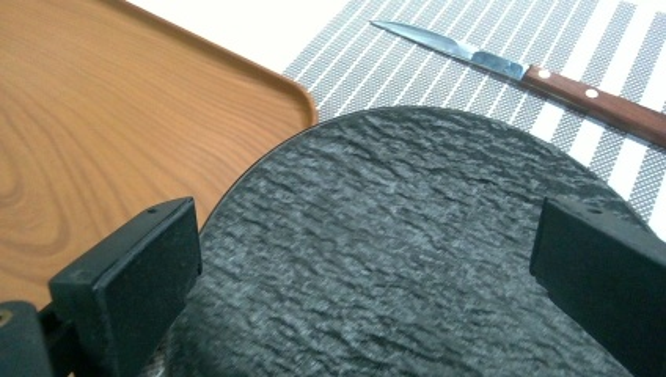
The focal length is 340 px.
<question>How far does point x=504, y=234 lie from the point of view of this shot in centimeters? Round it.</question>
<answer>About 15 cm.</answer>
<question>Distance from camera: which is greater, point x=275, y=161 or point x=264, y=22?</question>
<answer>Point x=264, y=22.</answer>
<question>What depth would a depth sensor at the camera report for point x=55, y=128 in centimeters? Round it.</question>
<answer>About 21 cm.</answer>
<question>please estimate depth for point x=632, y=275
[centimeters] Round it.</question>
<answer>About 7 cm.</answer>
